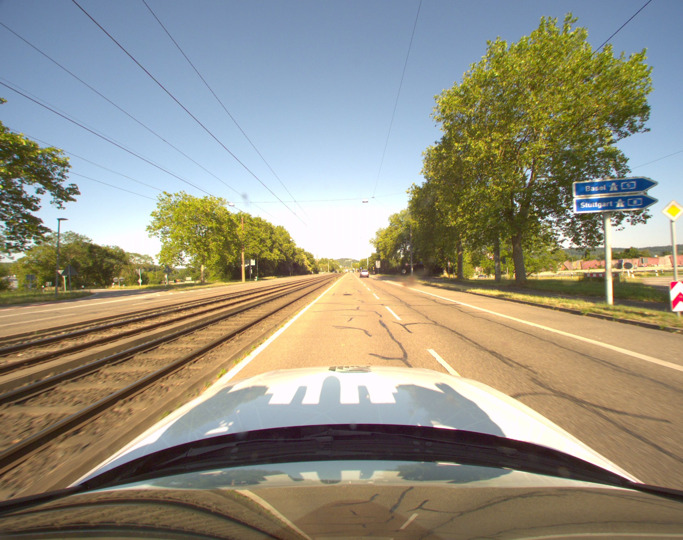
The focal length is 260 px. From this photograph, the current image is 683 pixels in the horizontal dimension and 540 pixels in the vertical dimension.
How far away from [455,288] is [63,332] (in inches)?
775

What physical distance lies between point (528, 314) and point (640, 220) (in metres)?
19.5

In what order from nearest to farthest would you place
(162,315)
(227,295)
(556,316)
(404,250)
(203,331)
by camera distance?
1. (203,331)
2. (556,316)
3. (162,315)
4. (227,295)
5. (404,250)

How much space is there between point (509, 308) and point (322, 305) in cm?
739

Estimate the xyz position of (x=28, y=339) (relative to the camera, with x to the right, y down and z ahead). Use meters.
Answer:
(-8.11, 1.78, 6.52)

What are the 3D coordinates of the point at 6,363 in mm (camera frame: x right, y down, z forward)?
(-5934, 1641, 4459)

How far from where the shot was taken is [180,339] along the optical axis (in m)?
6.56

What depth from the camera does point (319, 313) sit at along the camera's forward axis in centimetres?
920

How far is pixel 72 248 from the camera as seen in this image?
2805 inches

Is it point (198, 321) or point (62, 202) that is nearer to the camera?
point (198, 321)

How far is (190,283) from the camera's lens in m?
42.1

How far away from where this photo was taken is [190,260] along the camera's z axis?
40735mm

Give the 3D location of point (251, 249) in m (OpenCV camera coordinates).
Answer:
(-23.15, -4.50, 62.20)

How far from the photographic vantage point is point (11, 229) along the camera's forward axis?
1821 centimetres

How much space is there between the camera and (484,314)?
8536mm

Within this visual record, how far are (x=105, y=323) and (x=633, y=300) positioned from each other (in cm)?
2182

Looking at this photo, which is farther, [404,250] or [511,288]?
[404,250]

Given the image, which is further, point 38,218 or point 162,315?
point 38,218

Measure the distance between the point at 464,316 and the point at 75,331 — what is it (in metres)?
11.9

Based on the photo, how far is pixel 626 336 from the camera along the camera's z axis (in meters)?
5.68

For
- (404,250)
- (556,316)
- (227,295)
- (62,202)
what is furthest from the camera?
(404,250)

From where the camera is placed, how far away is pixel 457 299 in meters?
12.9

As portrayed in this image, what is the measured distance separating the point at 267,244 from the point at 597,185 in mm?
63634
